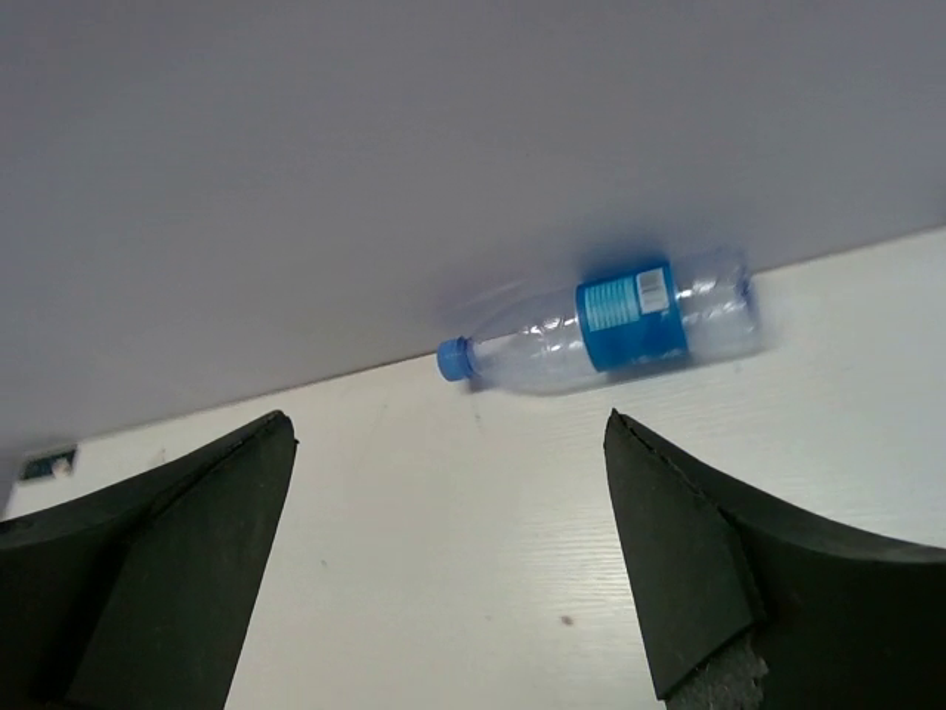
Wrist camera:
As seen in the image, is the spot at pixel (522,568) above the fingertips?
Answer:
No.
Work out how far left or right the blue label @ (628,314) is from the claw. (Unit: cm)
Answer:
Right 10.3 cm.
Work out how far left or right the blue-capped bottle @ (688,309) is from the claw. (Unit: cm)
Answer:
Right 13.7 cm.
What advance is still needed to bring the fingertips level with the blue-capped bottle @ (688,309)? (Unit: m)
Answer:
0.168 m.
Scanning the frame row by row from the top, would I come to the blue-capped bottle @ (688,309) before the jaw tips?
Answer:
Yes.
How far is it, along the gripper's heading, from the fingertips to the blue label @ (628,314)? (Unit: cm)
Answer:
17.4 cm.
